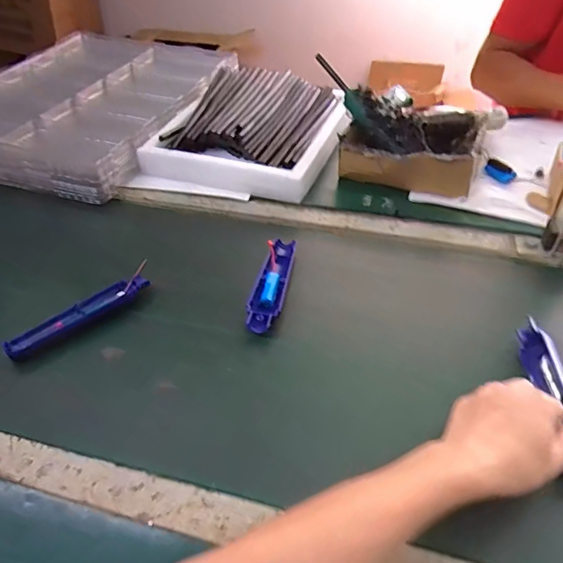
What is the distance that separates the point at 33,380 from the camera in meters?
0.52

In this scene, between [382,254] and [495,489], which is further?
[382,254]

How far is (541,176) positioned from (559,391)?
43.0 centimetres

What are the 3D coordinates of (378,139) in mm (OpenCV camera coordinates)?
(153, -226, 760)

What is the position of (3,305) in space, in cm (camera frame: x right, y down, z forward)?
(-45.6, 3.9, 77.0)

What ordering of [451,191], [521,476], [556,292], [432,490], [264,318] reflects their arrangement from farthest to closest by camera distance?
[451,191], [556,292], [264,318], [521,476], [432,490]

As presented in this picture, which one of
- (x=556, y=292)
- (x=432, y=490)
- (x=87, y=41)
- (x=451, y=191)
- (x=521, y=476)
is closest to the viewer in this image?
(x=432, y=490)

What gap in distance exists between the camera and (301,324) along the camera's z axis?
0.58 meters

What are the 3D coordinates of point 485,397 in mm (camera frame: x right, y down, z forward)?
(176, 100, 411)

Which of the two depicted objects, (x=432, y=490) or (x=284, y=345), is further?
(x=284, y=345)

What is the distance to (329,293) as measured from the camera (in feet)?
1.97

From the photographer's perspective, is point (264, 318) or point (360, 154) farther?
point (360, 154)

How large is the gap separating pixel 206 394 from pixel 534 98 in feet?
3.08

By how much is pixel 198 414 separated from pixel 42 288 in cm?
45.1

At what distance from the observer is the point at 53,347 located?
531mm

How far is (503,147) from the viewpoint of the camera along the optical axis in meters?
0.85

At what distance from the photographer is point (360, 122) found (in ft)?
2.53

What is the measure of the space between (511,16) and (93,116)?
0.86 meters

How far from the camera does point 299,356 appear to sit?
0.58 metres

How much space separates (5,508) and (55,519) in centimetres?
4.8

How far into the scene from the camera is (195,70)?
1.20m

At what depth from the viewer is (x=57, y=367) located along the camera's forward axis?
52.9 cm

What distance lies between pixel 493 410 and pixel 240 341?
0.865ft
